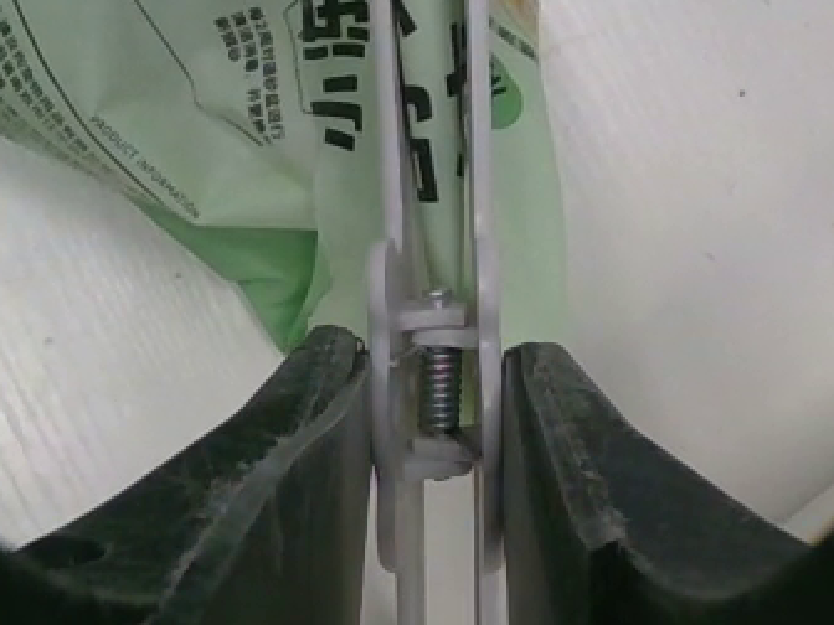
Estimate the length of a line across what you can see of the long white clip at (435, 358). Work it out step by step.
Physical span ≈ 1.8 cm
Endpoints: (370, 361), (499, 357)
Apparent span = √((499 - 370)² + (361 - 357)²) = 129 px
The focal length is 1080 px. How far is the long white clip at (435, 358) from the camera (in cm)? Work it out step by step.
Depth = focal length · physical span / apparent span = 1080 · 1.8 / 129 = 15.1 cm
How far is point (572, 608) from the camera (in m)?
0.073
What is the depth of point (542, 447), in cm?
10.4
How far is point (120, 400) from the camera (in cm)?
28.6
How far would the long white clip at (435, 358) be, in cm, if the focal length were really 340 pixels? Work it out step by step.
Depth = focal length · physical span / apparent span = 340 · 1.8 / 129 = 4.7 cm
